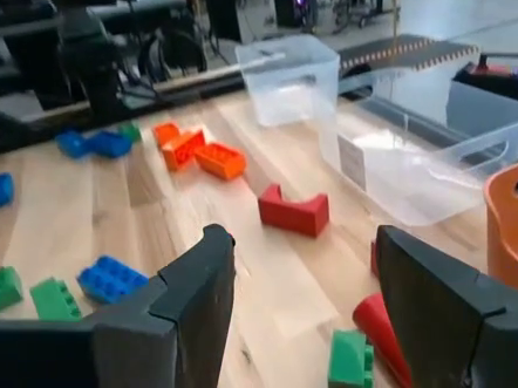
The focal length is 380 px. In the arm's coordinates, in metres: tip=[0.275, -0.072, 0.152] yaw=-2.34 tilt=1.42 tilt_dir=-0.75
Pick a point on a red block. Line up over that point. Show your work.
Red block: pixel (301, 217)
Where the gripper would land: below the picture
Error right in the picture ~ 0.003 m
Error up in the picture ~ 0.199 m
Picture right, in the arm's axes = (cos(yaw), sin(yaw)) = (cos(-2.34), sin(-2.34)) = (-0.696, -0.718)
Picture up, in the arm's axes = (-sin(yaw), cos(yaw)) = (0.718, -0.696)
Move = error right * picture right + error up * picture up = 0.003 * (-0.696, -0.718) + 0.199 * (0.718, -0.696) = (0.141, -0.141) m
Target = tip + move = (0.275, -0.072) + (0.141, -0.141) = (0.416, -0.213) m
Distance to move = sqrt(0.141**2 + (-0.141)**2) = 0.199 m
Lined up before moving (within 0.02 m)? 0.199 >= 0.02, so no
